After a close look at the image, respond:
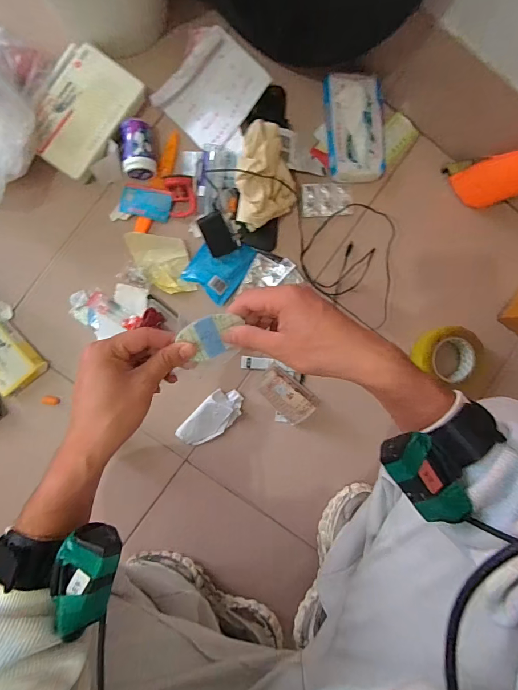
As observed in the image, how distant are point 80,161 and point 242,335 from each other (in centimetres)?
48.6

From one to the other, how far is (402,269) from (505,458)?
0.496 meters

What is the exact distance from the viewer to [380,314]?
705mm

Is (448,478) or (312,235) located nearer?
(448,478)

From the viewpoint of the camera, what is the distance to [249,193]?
609 mm

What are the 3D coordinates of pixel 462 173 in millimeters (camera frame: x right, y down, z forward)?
(358, -303, 679)

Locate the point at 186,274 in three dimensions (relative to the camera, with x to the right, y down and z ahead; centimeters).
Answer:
(-12.8, -12.5, 67.7)

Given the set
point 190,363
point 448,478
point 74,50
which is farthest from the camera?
point 74,50

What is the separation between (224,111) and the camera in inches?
25.55

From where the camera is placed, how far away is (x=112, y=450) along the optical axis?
12.60 inches

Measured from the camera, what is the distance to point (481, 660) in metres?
0.313

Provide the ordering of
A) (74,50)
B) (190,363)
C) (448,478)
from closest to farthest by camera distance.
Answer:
(448,478) < (190,363) < (74,50)

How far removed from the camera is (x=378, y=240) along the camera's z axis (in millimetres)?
707

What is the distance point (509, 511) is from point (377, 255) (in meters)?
0.512

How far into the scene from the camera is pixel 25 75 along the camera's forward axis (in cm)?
61.4

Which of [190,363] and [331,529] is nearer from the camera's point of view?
[190,363]

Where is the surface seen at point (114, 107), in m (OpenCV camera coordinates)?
(-0.234, -0.386, 0.626)

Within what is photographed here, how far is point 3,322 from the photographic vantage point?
648 mm

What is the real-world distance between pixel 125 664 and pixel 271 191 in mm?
617

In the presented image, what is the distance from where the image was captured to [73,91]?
628mm

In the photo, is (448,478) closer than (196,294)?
Yes

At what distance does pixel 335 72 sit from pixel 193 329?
0.581m

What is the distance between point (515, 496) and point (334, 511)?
1.499ft
